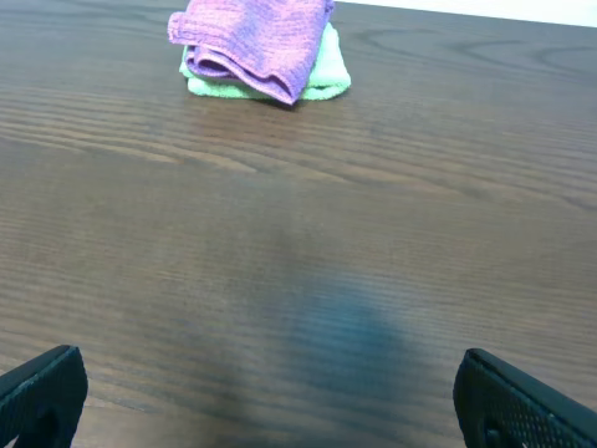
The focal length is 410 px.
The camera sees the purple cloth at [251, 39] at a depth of 14 inches.
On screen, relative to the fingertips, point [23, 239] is higher.
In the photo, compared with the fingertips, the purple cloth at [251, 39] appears higher.
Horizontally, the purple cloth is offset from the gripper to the left.
